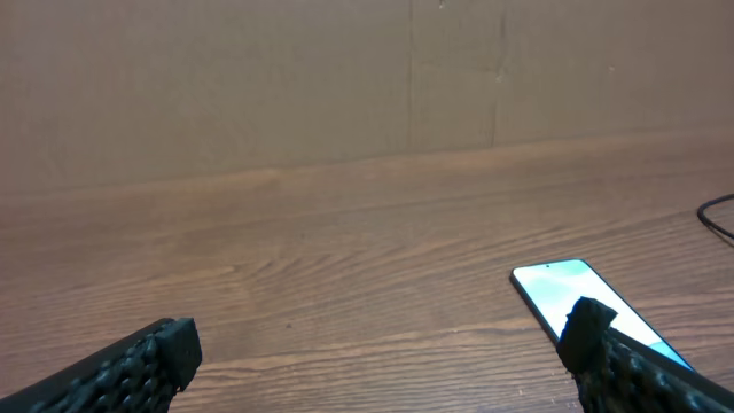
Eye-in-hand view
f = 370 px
Distance from the fingertips to the phone at (552, 285): 11.6 inches.
